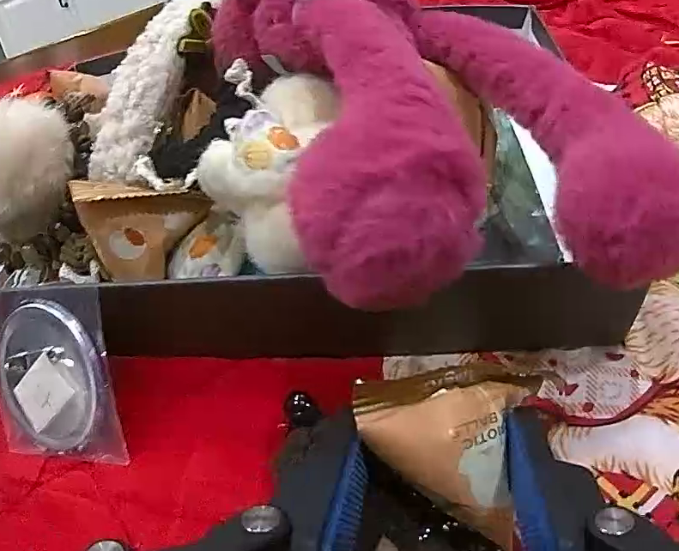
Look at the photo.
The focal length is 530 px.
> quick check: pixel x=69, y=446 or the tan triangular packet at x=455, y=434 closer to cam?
The tan triangular packet at x=455, y=434
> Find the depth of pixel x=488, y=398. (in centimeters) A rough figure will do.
12 cm
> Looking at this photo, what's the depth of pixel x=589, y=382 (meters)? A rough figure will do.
0.15 m
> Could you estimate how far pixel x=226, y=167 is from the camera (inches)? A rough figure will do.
6 in
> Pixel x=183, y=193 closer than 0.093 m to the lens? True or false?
False
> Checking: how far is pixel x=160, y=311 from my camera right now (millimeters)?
164 mm
